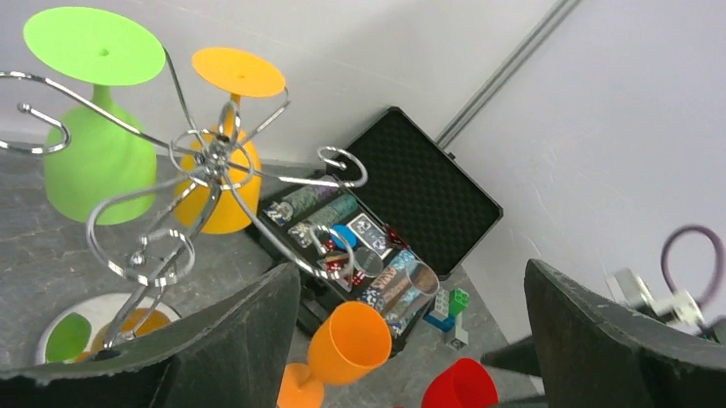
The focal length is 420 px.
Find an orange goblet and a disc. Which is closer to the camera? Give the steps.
Orange goblet: pixel (337, 372), depth ~ 47.1 cm
Disc: pixel (87, 41), depth ~ 28.2 cm
Compare the depths: 28.2 < 47.1
Closer to the camera: disc
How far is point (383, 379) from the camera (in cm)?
66.9
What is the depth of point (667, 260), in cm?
77.6
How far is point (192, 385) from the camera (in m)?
0.077
